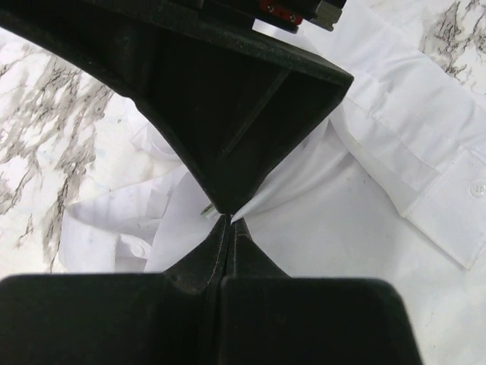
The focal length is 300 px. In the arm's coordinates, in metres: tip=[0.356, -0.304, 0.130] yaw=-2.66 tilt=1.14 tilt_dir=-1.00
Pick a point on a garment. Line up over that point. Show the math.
Garment: at (378, 197)
Spot straight below the gripper: (232, 223)
Error right in the picture ≈ 0.096 m
Error up in the picture ≈ 0.032 m
Picture right, in the arm's axes = (cos(yaw), sin(yaw)) = (cos(-2.66), sin(-2.66)) = (-0.886, -0.463)
Picture up, in the arm's axes = (-sin(yaw), cos(yaw)) = (0.463, -0.886)
Move = error right × picture right + error up × picture up = 0.096 × (-0.886, -0.463) + 0.032 × (0.463, -0.886) = (-0.070, -0.073) m
Goal = tip + move = (0.356, -0.304) + (-0.070, -0.073) = (0.286, -0.377) m
Distance to move = √((-0.070)² + (-0.073)²) = 0.101 m
Lined up to begin with (within 0.02 m)? 0.101 ≥ 0.02, so no
